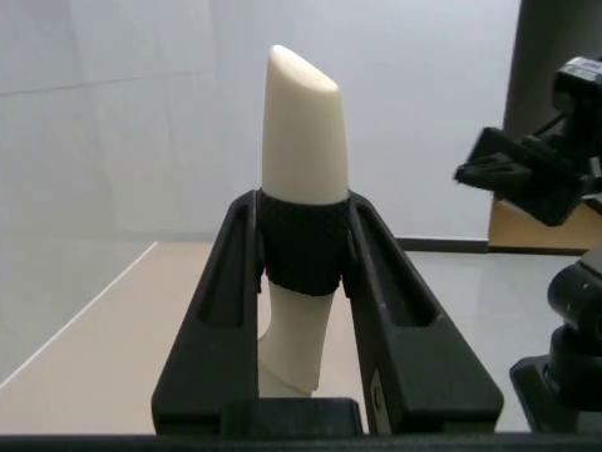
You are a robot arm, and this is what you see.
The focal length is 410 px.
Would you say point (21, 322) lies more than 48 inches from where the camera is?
No.

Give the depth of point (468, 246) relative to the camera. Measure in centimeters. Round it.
223 centimeters.

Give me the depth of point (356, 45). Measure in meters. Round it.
1.71 meters.

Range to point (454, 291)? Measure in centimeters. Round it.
196 centimeters.

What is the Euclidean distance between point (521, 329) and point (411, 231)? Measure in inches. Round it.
26 inches.

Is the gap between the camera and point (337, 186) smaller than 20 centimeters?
Yes.

